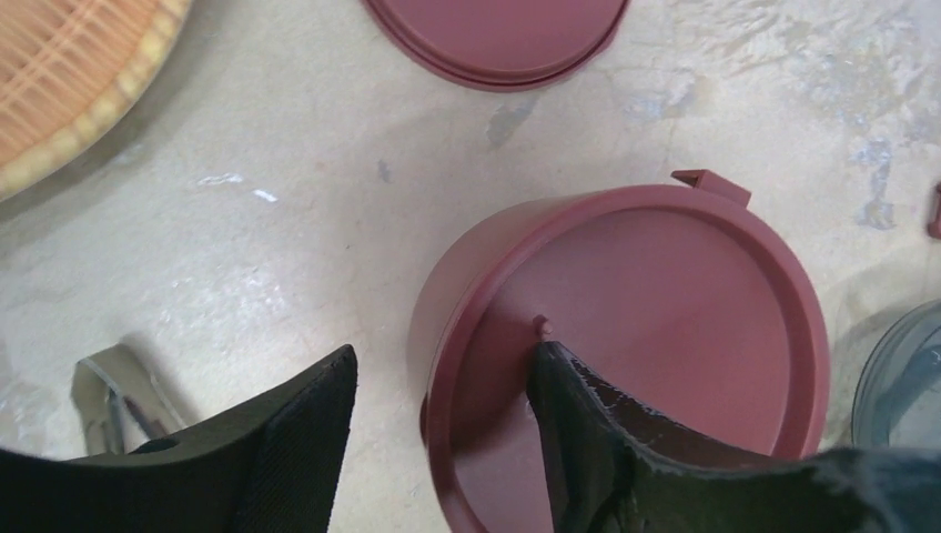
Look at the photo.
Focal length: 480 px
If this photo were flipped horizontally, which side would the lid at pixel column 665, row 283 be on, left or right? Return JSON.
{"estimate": "left"}

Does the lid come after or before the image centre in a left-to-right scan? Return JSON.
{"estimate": "after"}

